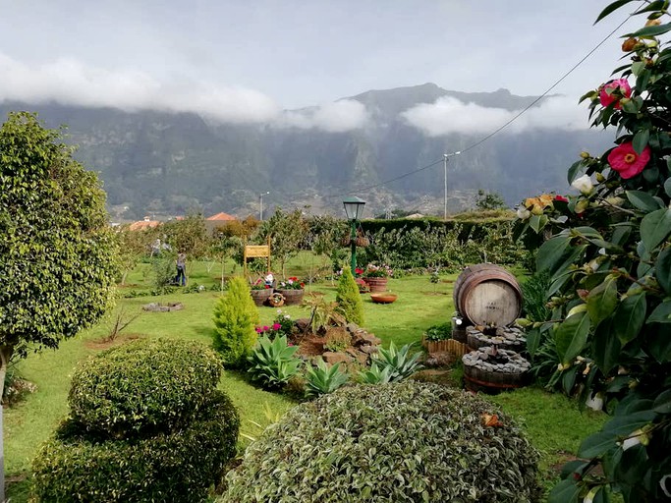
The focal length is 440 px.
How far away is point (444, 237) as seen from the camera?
2472 centimetres

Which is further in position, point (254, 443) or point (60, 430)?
point (60, 430)

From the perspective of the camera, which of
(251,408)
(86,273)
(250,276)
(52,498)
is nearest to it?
(52,498)

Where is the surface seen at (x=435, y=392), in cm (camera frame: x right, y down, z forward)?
(79, 112, 346)

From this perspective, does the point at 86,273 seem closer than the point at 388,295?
Yes

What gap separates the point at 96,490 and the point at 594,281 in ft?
12.6

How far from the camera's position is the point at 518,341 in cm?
711

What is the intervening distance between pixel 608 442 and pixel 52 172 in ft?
16.1

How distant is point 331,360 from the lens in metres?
7.79

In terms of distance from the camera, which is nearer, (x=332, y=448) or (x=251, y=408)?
(x=332, y=448)

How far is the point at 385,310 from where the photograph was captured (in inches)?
507

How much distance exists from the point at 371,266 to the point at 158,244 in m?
12.7

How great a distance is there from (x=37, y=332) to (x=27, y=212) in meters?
1.14

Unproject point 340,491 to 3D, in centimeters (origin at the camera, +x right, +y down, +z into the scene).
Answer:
(3, 137, 248)

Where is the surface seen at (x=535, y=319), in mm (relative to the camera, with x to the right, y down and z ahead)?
(3573, 1217, 7781)

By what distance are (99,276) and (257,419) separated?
2.86 meters

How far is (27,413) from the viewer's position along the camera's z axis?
6.00 m

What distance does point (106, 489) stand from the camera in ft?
11.1

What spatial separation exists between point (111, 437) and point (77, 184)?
2.48 metres

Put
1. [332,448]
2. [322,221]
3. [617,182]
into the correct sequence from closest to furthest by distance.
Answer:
[617,182] → [332,448] → [322,221]

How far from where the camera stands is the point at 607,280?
36.2 inches

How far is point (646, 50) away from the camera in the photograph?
166 cm

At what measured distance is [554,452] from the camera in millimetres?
4633
